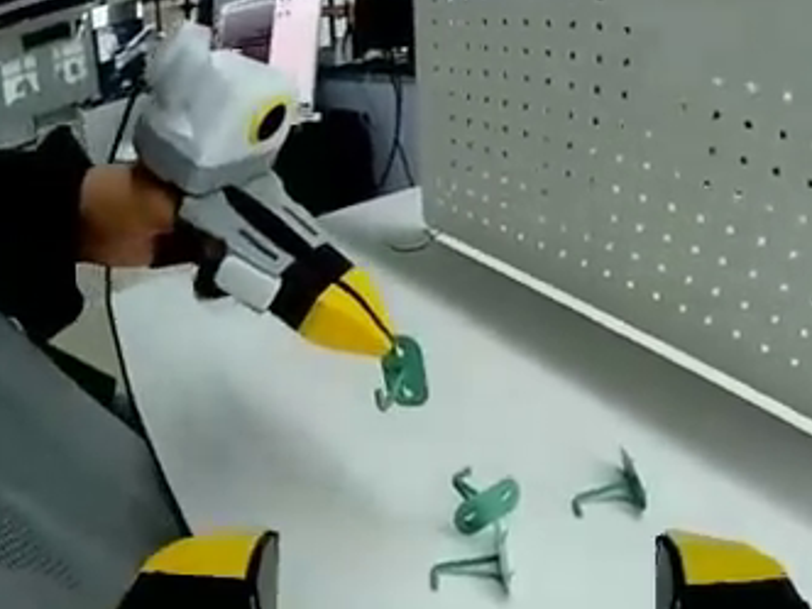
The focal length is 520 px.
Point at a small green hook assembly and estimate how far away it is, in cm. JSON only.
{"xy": [404, 368], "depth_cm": 27.2}
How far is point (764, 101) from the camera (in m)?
0.278
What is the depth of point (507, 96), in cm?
45.5
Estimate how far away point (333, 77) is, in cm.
270.2
